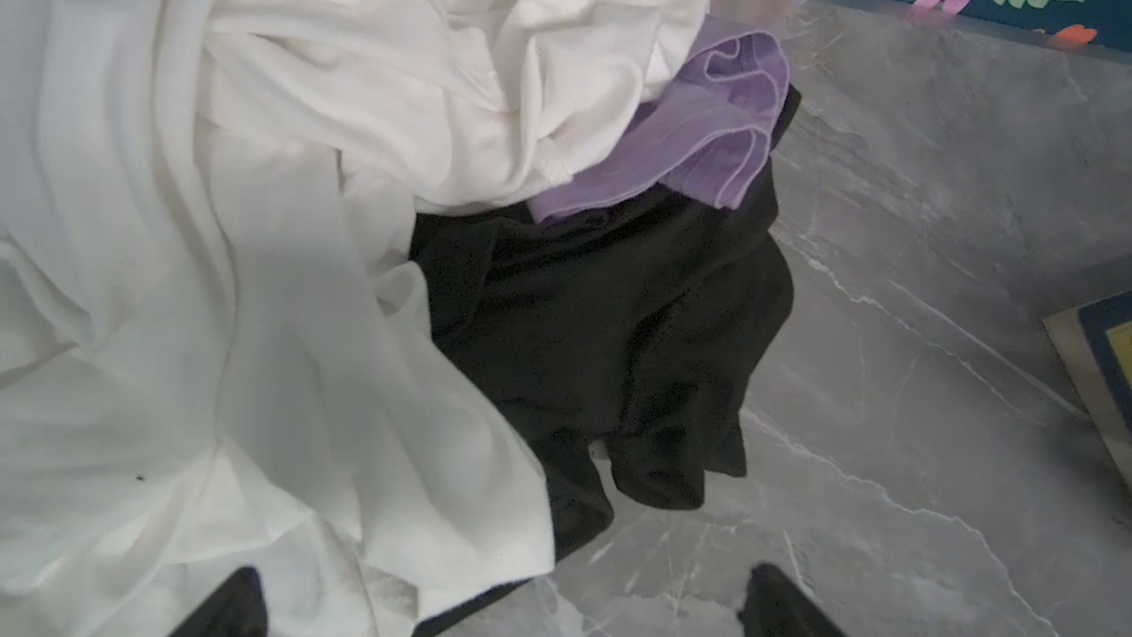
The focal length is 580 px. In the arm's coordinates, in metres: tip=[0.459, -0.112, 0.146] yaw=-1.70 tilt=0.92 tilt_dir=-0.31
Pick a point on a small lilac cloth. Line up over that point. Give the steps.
Small lilac cloth: pixel (713, 118)
Going straight down, the gripper lands at: (445, 585)
Error right in the picture ≈ 0.074 m
Error up in the picture ≈ 0.126 m
Picture right, in the arm's axes = (cos(yaw), sin(yaw)) = (cos(-1.70), sin(-1.70)) = (-0.129, -0.992)
Picture up, in the arm's axes = (-sin(yaw), cos(yaw)) = (0.992, -0.129)
Move = error right × picture right + error up × picture up = 0.074 × (-0.129, -0.992) + 0.126 × (0.992, -0.129) = (0.115, -0.090) m
New position = tip + move = (0.459, -0.112) + (0.115, -0.090) = (0.574, -0.202) m
Distance to move = √(0.115² + (-0.090)²) = 0.146 m
Lined up to begin with (within 0.02 m)? 0.146 ≥ 0.02, so no
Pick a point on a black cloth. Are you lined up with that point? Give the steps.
Black cloth: pixel (613, 318)
Going straight down, the gripper lands at: (445, 585)
Error right in the picture ≈ 0.051 m
Error up in the picture ≈ 0.072 m
Picture right, in the arm's axes = (cos(yaw), sin(yaw)) = (cos(-1.70), sin(-1.70)) = (-0.129, -0.992)
Picture up, in the arm's axes = (-sin(yaw), cos(yaw)) = (0.992, -0.129)
Move = error right × picture right + error up × picture up = 0.051 × (-0.129, -0.992) + 0.072 × (0.992, -0.129) = (0.065, -0.060) m
New position = tip + move = (0.459, -0.112) + (0.065, -0.060) = (0.524, -0.172) m
Distance to move = √(0.065² + (-0.060)²) = 0.088 m
Lined up (within 0.02 m)? 0.088 ≥ 0.02, so no
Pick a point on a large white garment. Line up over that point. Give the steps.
Large white garment: pixel (163, 101)
Going straight down, the gripper lands at: (445, 585)
Error right in the picture ≈ -0.081 m
Error up in the picture ≈ 0.104 m
Picture right, in the arm's axes = (cos(yaw), sin(yaw)) = (cos(-1.70), sin(-1.70)) = (-0.129, -0.992)
Picture up, in the arm's axes = (-sin(yaw), cos(yaw)) = (0.992, -0.129)
Move = error right × picture right + error up × picture up = -0.081 × (-0.129, -0.992) + 0.104 × (0.992, -0.129) = (0.114, 0.067) m
New position = tip + move = (0.459, -0.112) + (0.114, 0.067) = (0.573, -0.045) m
Distance to move = √(0.114² + 0.067²) = 0.132 m
Lined up to begin with (within 0.02 m)? 0.132 ≥ 0.02, so no
